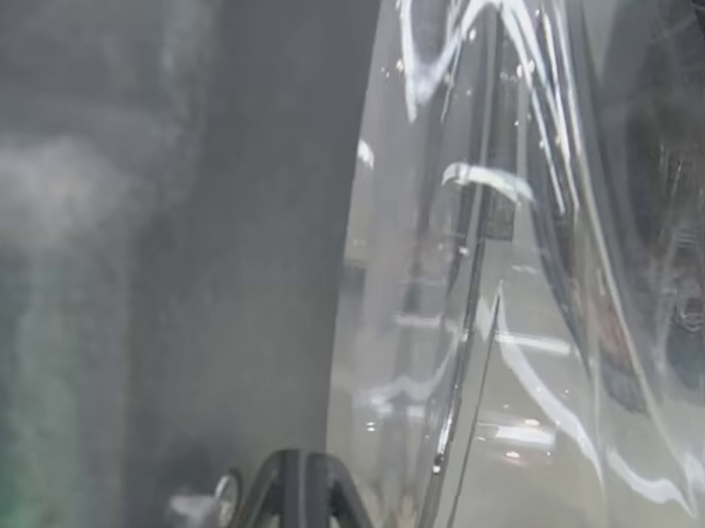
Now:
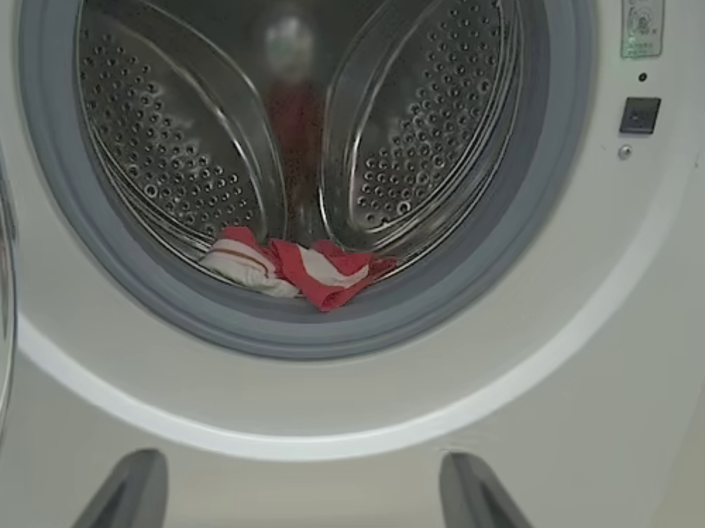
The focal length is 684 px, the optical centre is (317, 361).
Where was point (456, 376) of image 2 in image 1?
out of view
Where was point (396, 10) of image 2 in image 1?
out of view
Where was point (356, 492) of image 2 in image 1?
out of view
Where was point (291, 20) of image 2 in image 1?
out of view
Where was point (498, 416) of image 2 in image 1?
out of view
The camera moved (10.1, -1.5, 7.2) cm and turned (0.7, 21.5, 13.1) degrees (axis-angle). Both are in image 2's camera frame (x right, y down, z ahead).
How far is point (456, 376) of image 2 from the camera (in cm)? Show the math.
In image 1: out of view, so can't triangulate
Depth by eye: about 46.6 cm
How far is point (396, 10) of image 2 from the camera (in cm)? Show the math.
In image 1: out of view, so can't triangulate
Depth by eye: about 59.0 cm
